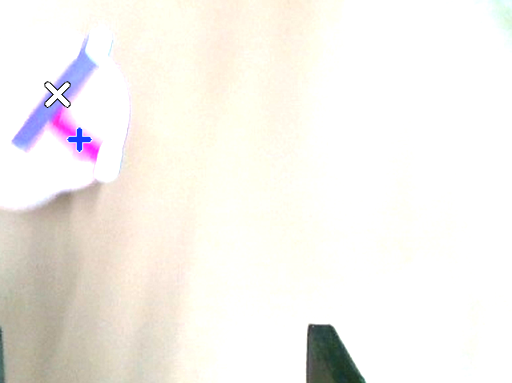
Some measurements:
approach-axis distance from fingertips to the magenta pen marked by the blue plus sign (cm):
17.5
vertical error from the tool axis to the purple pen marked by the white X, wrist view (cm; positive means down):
-7.7
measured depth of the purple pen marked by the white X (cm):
31.1
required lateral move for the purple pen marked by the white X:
left
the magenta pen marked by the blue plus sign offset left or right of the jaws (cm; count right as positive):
-6.1
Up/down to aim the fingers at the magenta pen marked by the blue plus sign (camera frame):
up
